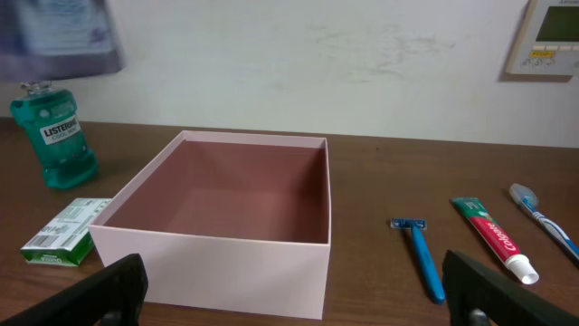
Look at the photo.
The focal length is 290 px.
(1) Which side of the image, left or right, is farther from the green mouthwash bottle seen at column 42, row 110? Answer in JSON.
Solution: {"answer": "right"}
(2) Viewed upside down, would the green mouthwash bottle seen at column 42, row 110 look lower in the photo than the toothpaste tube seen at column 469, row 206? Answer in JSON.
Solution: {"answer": "yes"}
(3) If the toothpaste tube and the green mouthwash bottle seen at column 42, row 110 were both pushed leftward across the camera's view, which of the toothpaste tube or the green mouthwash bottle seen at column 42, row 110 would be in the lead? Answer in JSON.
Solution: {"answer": "the green mouthwash bottle"}
